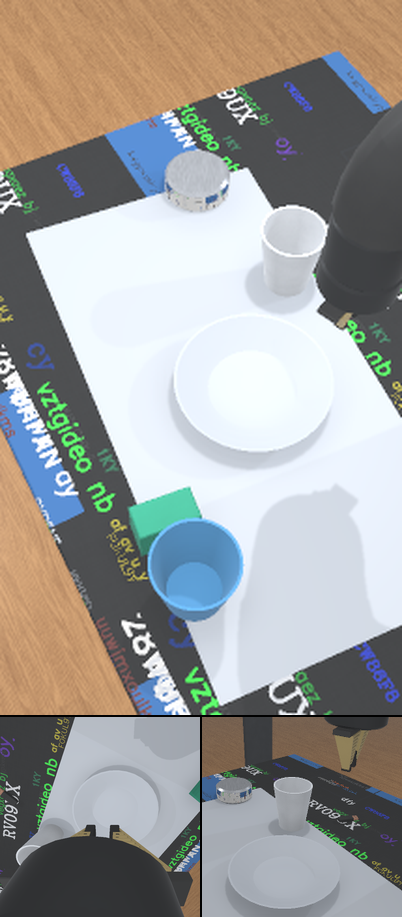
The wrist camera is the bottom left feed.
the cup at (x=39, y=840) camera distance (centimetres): 31
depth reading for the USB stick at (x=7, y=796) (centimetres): 35
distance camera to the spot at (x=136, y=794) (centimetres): 32
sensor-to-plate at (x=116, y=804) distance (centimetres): 34
